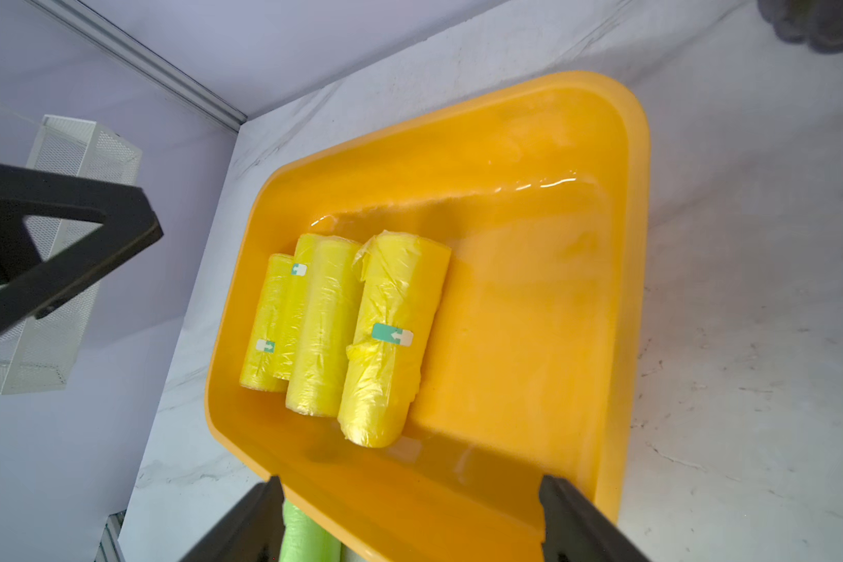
What is the remaining forward travel for the fingers to reach the sticker at column 387, row 333?
1) 120.3 centimetres
2) 58.8 centimetres
3) 28.7 centimetres
4) 14.0 centimetres
-> 4) 14.0 centimetres
With 30 centimetres more along my pointing direction, would I still be short of the yellow roll at column 404, row 262?
1) Yes
2) No
-> 2) No
Hey, is the hand aimed at the sticker at column 387, row 333 to within about 5 centimetres?
1) Yes
2) No
-> 1) Yes
What is the lateral distance, with direction, from the gripper tips to the yellow roll at column 404, row 262? I need it in centimeters.
-> 0.4 centimetres left
